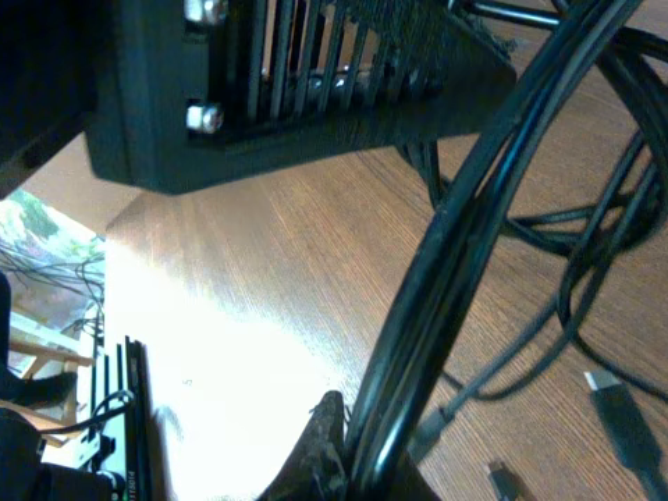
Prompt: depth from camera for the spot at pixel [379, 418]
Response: Its depth is about 0.070 m.

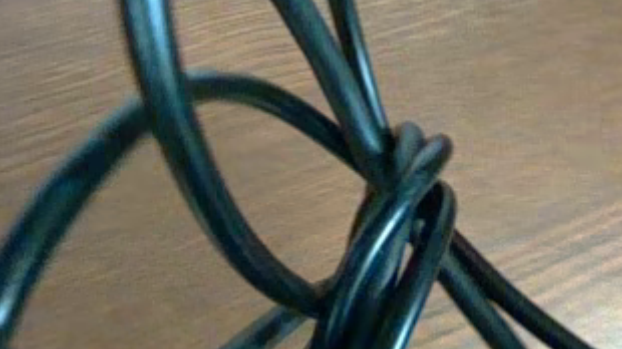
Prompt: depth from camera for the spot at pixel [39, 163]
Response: Its depth is about 0.325 m.

